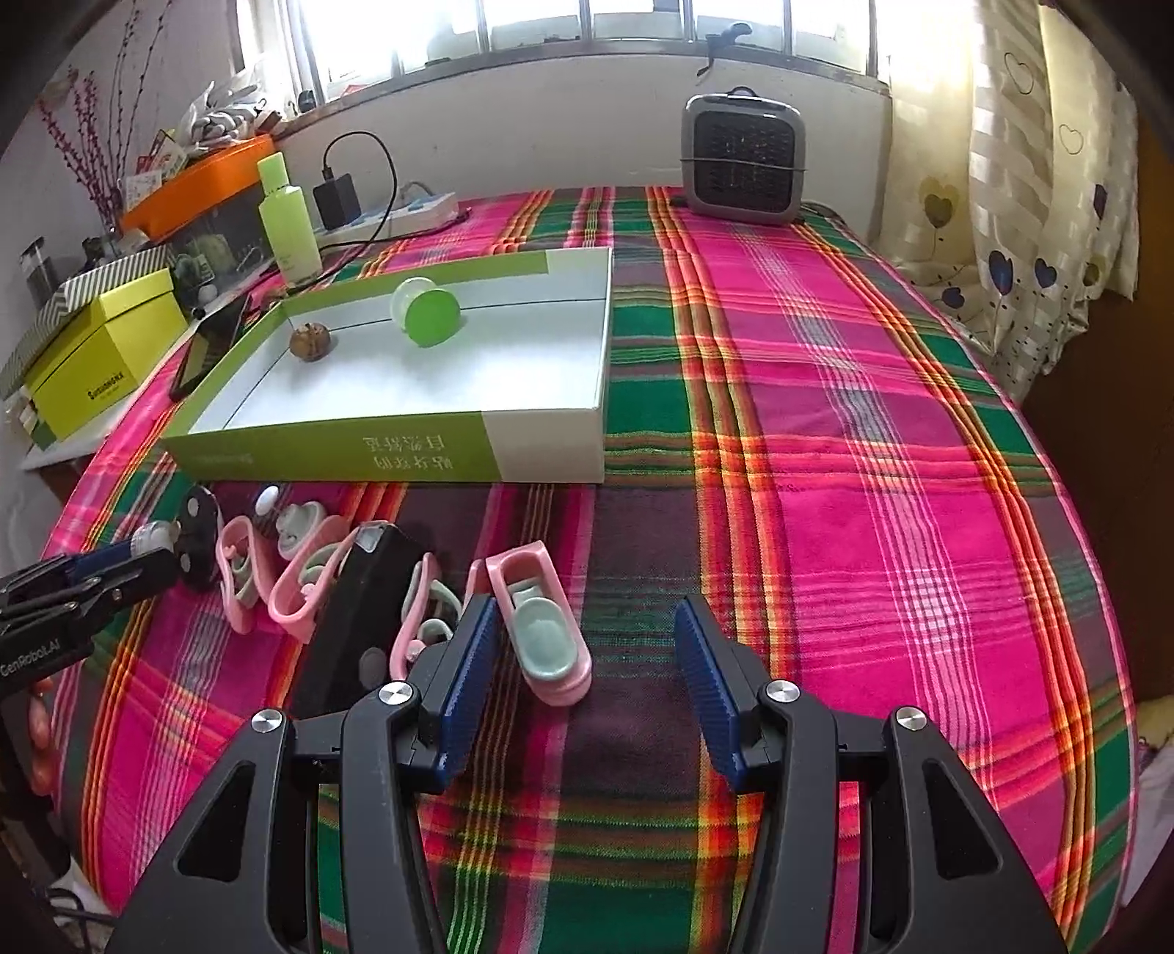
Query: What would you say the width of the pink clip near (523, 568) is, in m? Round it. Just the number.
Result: 0.02
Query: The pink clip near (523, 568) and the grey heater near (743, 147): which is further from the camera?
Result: grey heater
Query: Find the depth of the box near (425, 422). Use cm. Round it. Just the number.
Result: 15
